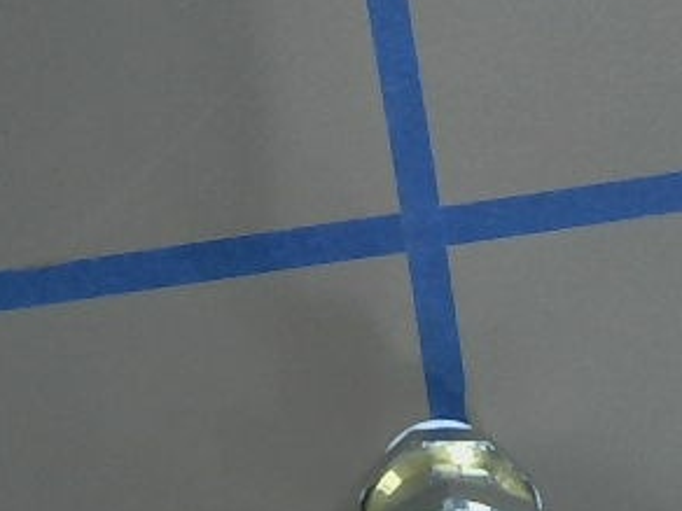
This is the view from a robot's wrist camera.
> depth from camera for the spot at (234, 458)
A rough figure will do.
27 cm.
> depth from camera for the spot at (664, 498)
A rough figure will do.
27 cm.
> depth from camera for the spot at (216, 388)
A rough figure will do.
27 cm.
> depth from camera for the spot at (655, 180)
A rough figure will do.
26 cm.
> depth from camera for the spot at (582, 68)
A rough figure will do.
26 cm.
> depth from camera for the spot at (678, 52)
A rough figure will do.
26 cm.
